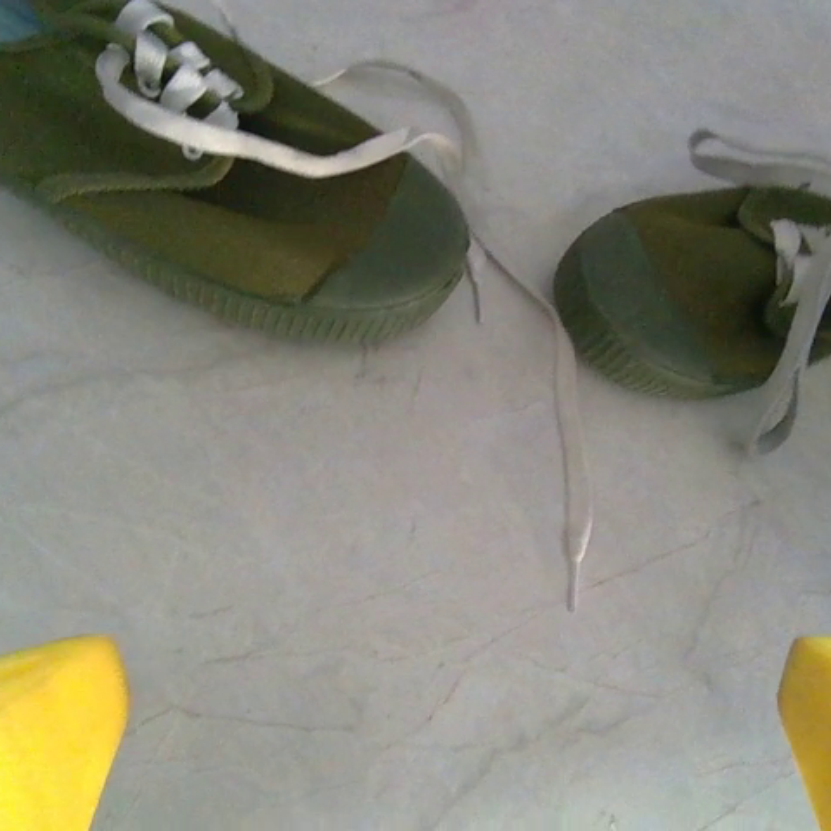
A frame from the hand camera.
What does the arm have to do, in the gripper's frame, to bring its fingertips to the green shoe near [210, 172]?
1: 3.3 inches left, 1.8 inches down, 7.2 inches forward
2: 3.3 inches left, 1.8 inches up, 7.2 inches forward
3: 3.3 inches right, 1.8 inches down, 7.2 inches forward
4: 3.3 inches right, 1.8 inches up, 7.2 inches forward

2

